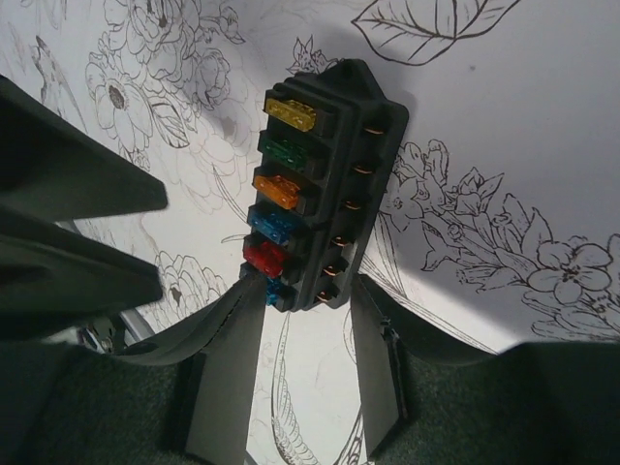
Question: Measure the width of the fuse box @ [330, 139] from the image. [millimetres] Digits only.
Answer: 51

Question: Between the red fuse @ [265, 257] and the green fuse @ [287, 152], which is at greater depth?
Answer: red fuse

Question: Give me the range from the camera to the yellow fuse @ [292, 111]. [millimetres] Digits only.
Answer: 129

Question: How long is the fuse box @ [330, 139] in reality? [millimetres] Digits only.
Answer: 102

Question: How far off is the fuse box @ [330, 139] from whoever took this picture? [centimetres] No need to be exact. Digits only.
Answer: 13

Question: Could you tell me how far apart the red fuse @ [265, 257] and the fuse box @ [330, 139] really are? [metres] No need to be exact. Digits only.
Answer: 0.06

